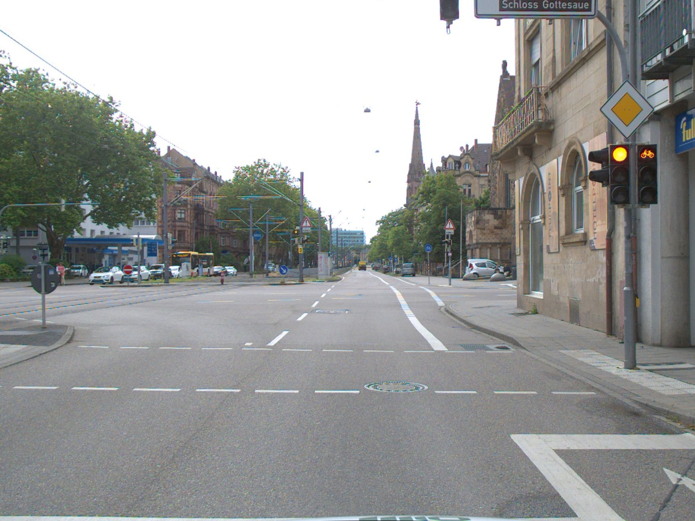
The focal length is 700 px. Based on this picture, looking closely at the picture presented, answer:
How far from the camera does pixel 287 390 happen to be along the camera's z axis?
8111mm

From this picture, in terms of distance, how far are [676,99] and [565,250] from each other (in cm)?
582

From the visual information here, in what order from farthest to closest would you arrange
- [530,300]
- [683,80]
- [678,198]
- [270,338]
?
[530,300]
[270,338]
[678,198]
[683,80]

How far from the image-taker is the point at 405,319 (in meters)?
20.1

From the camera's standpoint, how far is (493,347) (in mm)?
12776

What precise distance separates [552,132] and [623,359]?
833cm

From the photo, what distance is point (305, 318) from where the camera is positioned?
1942 cm

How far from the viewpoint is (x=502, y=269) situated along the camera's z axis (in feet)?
209

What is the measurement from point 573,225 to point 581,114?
259 cm

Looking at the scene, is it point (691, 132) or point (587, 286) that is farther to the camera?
point (587, 286)

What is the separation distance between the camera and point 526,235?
20870 mm

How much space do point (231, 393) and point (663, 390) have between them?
500 cm

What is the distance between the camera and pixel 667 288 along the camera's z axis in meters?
12.0

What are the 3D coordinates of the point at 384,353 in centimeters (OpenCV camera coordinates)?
(62, 149, 1182)

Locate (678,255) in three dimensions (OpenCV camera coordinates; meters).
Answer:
(5.71, -0.09, 11.87)

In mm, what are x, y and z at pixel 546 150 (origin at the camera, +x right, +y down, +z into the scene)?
(5228, -2769, 18182)

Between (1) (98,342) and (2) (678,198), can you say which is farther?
(1) (98,342)

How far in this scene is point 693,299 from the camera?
12.1m

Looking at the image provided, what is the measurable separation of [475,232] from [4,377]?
65.3 meters

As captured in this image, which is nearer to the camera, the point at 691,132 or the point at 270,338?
the point at 691,132

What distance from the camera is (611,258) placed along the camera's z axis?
13335mm

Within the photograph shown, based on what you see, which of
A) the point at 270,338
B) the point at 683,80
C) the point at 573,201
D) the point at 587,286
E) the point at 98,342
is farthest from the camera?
the point at 573,201

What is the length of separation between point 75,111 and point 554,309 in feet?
203
